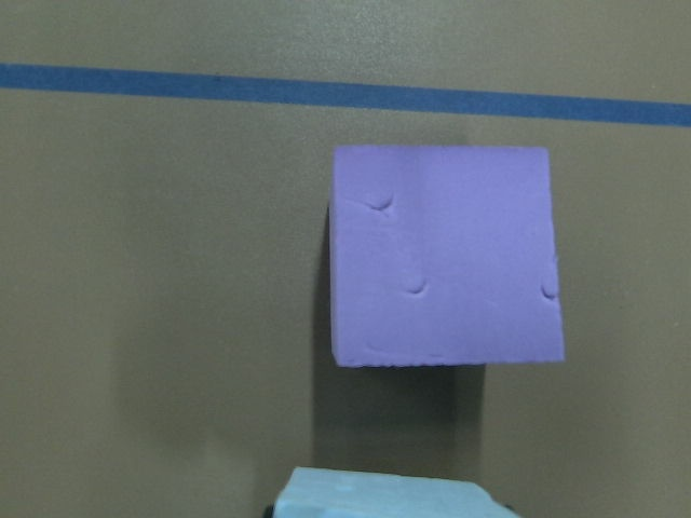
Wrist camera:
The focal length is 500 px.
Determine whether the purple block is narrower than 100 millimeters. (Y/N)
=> Y
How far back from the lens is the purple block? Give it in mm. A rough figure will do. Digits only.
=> 136
